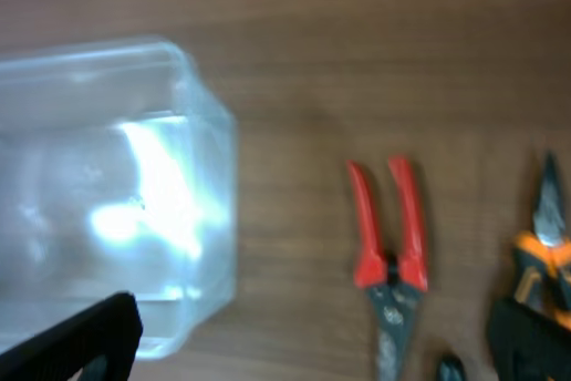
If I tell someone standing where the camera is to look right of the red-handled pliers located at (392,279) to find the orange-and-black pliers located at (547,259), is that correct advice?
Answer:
Yes
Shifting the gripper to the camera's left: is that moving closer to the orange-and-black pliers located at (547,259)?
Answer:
No
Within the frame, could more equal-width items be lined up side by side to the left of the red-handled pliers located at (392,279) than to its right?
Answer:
Yes
